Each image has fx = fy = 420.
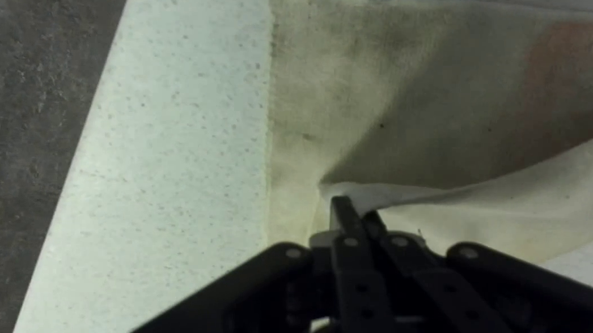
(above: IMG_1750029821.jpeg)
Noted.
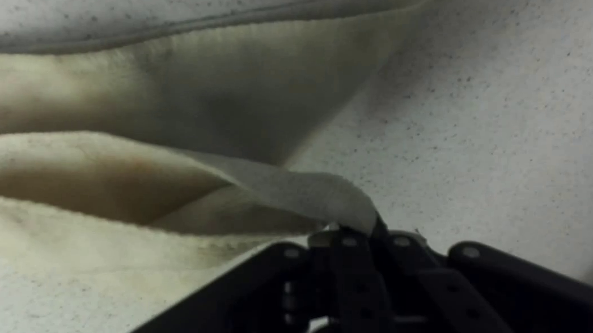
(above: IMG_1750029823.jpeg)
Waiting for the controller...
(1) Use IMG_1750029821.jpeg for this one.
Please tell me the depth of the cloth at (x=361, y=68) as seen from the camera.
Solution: 8.2 in
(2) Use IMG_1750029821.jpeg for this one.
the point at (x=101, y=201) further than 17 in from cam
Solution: no
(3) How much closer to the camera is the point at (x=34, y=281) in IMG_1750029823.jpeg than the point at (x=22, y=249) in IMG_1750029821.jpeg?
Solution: 49.2 in
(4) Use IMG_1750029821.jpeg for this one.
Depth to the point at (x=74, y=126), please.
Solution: 48.0 in
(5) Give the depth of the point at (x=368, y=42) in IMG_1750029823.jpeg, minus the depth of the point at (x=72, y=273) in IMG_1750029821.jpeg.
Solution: -3.3 in
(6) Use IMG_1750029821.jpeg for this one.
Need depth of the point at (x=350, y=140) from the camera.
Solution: 9.1 in
